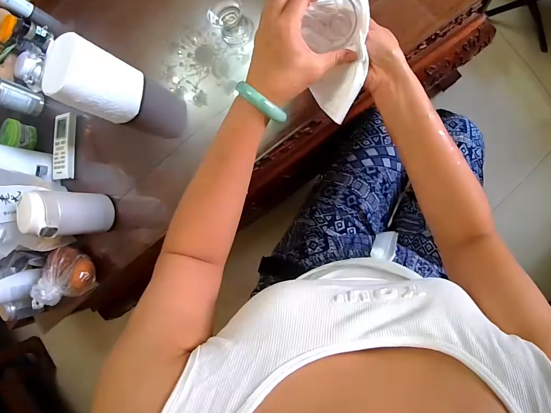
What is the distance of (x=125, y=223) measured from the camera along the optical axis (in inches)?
20.01

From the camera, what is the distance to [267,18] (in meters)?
0.31

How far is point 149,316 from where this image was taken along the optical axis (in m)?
0.27

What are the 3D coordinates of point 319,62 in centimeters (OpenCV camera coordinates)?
(4.6, -15.2, 32.6)

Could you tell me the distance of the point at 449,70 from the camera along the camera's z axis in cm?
62.1

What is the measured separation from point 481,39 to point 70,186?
0.93m

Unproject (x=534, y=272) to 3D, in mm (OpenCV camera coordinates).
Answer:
(1133, 335, 1118)

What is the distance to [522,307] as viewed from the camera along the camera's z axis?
0.22 meters

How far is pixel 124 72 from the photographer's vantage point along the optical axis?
44.5 centimetres

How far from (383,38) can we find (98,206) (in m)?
0.46

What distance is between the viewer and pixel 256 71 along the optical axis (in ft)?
1.09

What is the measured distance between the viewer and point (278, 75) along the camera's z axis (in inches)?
12.84

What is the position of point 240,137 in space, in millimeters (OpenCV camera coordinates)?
(-37, -72, 342)

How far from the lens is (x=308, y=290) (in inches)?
11.90
